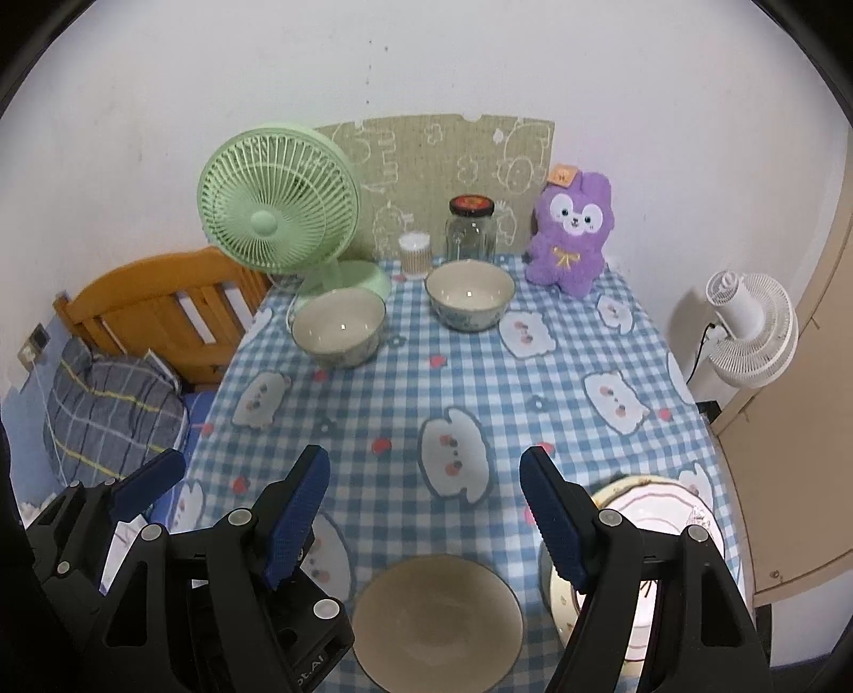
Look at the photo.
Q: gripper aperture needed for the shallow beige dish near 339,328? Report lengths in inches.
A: 4.7
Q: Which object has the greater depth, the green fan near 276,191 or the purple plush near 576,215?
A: purple plush
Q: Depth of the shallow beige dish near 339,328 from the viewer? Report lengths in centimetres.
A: 44.9
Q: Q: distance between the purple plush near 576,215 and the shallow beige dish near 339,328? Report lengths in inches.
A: 16.0
